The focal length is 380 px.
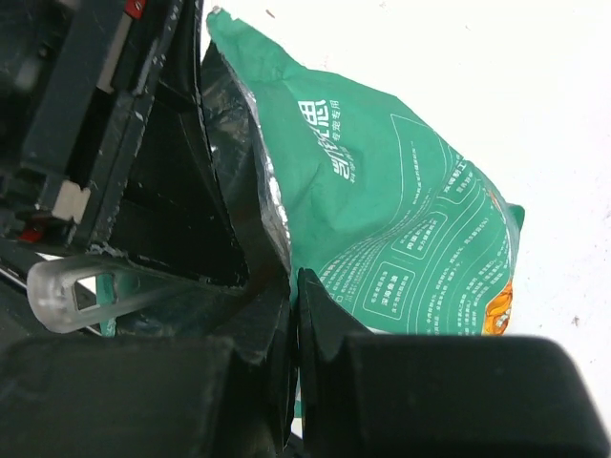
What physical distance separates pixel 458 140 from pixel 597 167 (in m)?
0.193

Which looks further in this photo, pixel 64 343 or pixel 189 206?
pixel 189 206

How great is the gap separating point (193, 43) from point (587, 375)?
1.939ft

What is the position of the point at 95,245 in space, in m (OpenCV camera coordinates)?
(-0.059, 0.005, 0.106)

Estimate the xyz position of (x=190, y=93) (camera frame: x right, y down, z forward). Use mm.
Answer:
(-41, -48, 135)

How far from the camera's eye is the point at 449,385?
0.031 metres

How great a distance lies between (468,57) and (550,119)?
13.0 cm

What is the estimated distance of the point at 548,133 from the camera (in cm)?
45.6

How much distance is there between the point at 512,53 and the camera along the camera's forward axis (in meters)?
0.444

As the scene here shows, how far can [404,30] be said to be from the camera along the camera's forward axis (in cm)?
42.2

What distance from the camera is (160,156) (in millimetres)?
136

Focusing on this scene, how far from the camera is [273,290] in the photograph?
11.4cm

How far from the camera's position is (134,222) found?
0.417ft

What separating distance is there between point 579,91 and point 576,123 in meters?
0.040

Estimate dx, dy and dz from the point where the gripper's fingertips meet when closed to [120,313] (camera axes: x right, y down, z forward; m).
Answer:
(-0.068, 0.015, -0.004)

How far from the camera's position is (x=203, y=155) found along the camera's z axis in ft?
0.482

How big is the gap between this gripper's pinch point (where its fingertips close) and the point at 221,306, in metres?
0.055

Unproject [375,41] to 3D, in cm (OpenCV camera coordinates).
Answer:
(8.1, -20.9, 41.8)

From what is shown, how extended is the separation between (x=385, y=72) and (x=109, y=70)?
0.367 meters

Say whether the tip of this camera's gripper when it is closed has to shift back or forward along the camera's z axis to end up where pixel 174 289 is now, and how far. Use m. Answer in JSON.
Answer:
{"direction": "forward", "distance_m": 0.024}

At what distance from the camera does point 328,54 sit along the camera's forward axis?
0.410 m

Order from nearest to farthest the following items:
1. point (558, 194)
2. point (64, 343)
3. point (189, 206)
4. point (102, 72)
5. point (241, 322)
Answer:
point (64, 343) → point (241, 322) → point (102, 72) → point (189, 206) → point (558, 194)

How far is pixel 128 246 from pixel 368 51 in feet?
1.247

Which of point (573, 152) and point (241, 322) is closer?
point (241, 322)

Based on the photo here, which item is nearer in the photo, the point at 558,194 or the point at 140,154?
the point at 140,154

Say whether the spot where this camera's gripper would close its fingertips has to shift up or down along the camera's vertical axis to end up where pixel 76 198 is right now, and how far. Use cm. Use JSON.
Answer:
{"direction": "up", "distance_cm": 2.6}

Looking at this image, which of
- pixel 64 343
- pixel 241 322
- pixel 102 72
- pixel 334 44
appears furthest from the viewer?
pixel 334 44
